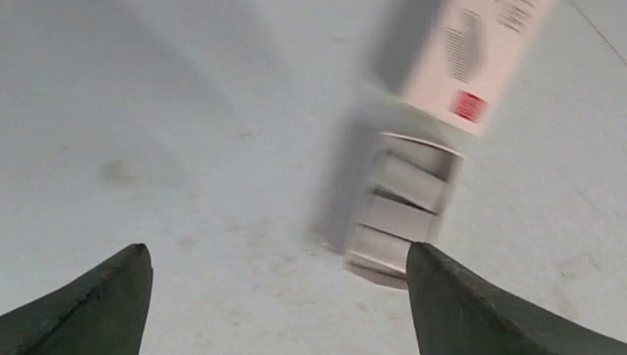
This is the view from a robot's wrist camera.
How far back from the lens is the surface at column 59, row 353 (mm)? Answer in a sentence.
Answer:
The depth is 85 millimeters.
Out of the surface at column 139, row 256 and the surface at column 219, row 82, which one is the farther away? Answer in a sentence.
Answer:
That would be the surface at column 219, row 82.
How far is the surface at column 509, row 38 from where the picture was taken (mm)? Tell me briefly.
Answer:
189 millimeters or so.
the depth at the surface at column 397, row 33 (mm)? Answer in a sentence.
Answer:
I'd estimate 206 millimeters.
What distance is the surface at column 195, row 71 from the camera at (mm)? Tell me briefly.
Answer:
Around 210 millimeters.
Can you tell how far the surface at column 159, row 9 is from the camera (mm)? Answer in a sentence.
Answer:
Its depth is about 207 millimeters.
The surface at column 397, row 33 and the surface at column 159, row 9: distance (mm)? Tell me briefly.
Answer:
91 millimeters or so.
